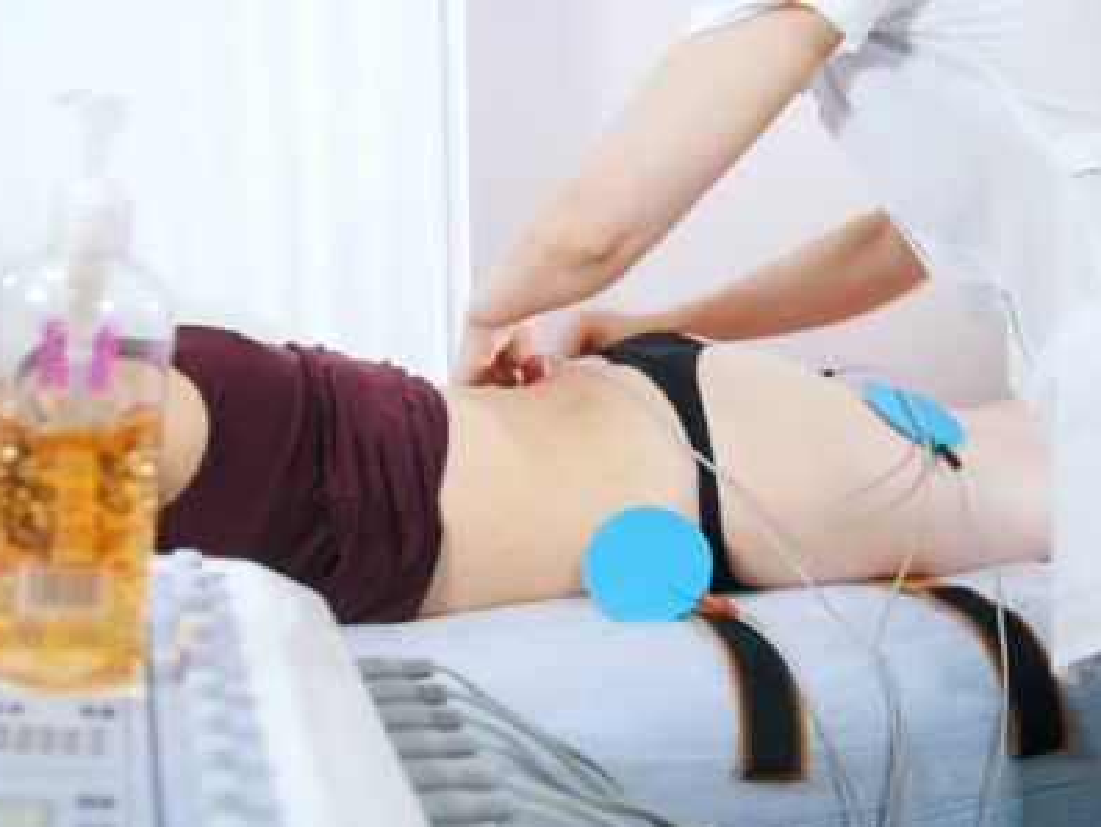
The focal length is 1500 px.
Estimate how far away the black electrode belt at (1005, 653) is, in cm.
119.1
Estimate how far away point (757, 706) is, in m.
1.072
